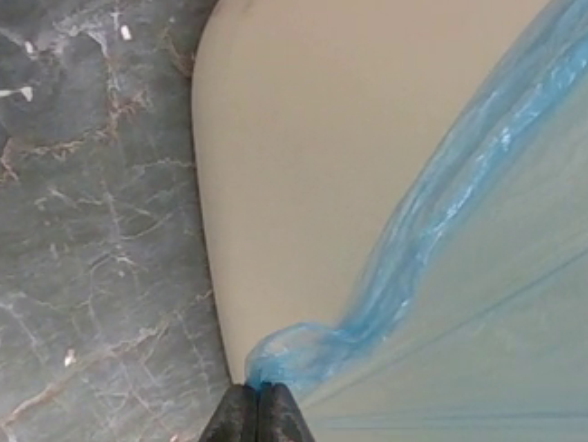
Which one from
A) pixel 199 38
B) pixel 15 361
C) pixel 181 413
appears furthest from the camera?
pixel 181 413

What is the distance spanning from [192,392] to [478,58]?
13.6 cm

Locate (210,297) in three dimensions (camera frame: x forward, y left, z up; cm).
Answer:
(25.1, 2.7, -2.5)

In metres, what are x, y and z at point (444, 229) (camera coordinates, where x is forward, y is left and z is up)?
(0.234, -0.044, -0.003)

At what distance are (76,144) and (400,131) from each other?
0.292 feet

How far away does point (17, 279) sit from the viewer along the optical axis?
197 mm

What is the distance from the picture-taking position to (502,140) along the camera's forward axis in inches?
8.99

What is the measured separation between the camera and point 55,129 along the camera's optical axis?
0.643 ft

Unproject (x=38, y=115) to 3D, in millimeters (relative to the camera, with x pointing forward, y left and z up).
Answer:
(192, 62, 25)

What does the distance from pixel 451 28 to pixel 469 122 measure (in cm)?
2.6

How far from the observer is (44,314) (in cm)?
20.6

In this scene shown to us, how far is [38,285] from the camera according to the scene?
0.665 ft

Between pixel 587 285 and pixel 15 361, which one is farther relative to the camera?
pixel 587 285

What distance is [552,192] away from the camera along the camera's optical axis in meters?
0.231

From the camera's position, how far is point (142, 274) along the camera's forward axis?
0.227 meters

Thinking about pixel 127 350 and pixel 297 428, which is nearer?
pixel 297 428

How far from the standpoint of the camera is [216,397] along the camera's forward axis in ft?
0.867

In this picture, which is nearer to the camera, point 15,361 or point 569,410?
point 15,361

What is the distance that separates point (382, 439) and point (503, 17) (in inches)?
5.03

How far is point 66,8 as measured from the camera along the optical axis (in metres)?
0.190

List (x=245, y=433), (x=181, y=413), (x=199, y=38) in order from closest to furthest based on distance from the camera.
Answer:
(x=245, y=433) < (x=199, y=38) < (x=181, y=413)
